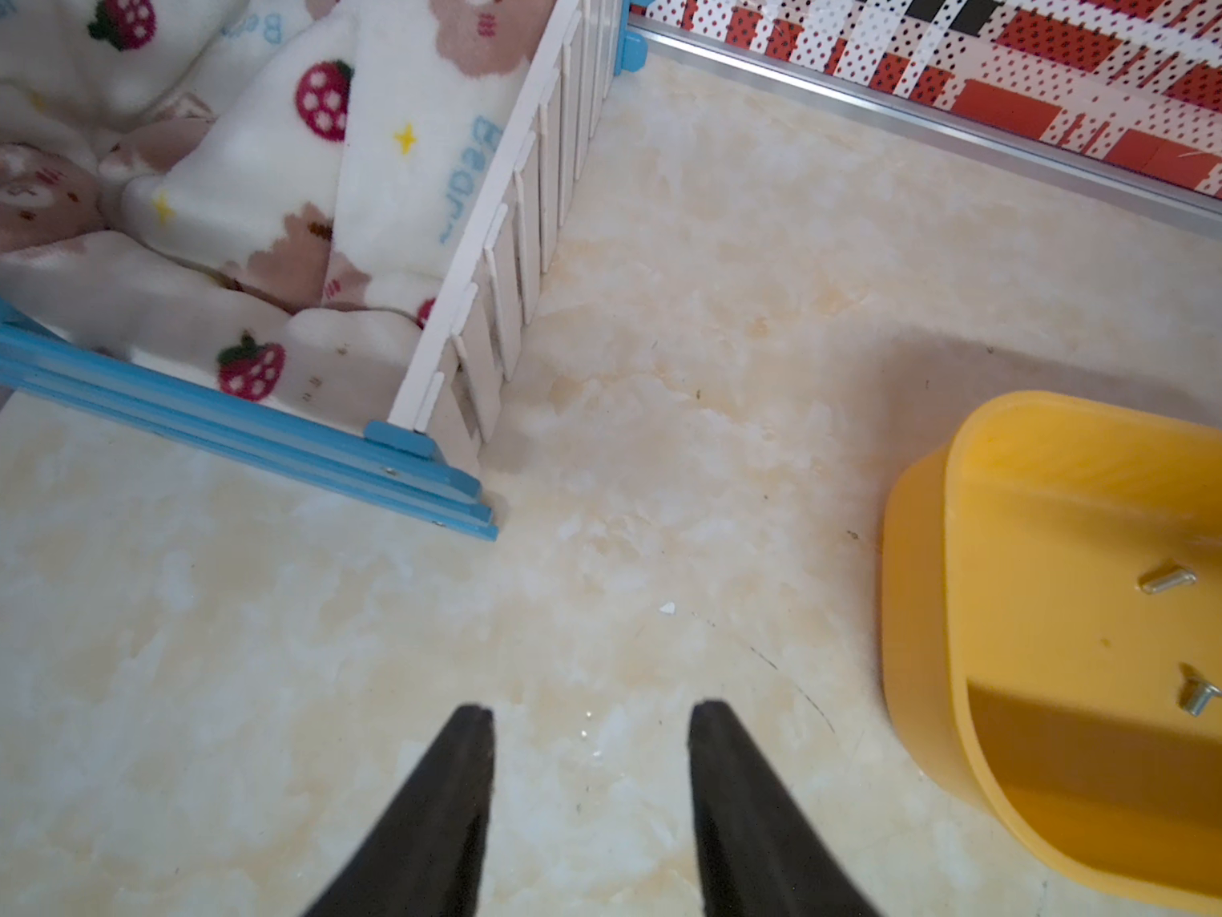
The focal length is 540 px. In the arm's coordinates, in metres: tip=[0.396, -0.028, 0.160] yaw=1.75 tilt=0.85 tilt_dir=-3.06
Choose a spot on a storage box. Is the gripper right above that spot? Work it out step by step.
Storage box: at (924, 620)
Going straight down, the gripper lands at: (550, 689)
Error right in the image ≈ 0.142 m
Error up in the image ≈ 0.023 m
Image right, in the arm's axes = (cos(yaw), sin(yaw)) = (cos(1.75), sin(1.75)) = (-0.178, 0.984)
Image up, in the arm's axes = (-sin(yaw), cos(yaw)) = (-0.984, -0.178)
Move = error right × image right + error up × image up = 0.142 × (-0.178, 0.984) + 0.023 × (-0.984, -0.178) = (-0.048, 0.136) m
Goal = tip + move = (0.396, -0.028) + (-0.048, 0.136) = (0.348, 0.108) m
Distance to move = √((-0.048)² + 0.136²) = 0.144 m
Lined up (within 0.02 m)? 0.144 ≥ 0.02, so no
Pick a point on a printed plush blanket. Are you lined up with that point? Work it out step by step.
Printed plush blanket: at (308, 162)
Going straight down, the gripper lands at: (550, 689)
Error right in the image ≈ -0.111 m
Error up in the image ≈ 0.200 m
Image right, in the arm's axes = (cos(yaw), sin(yaw)) = (cos(1.75), sin(1.75)) = (-0.178, 0.984)
Image up, in the arm's axes = (-sin(yaw), cos(yaw)) = (-0.984, -0.178)
Move = error right × image right + error up × image up = -0.111 × (-0.178, 0.984) + 0.200 × (-0.984, -0.178) = (-0.177, -0.145) m
Goal = tip + move = (0.396, -0.028) + (-0.177, -0.145) = (0.219, -0.173) m
Distance to move = √((-0.177)² + (-0.145)²) = 0.229 m
Lined up (within 0.02 m)? 0.229 ≥ 0.02, so no
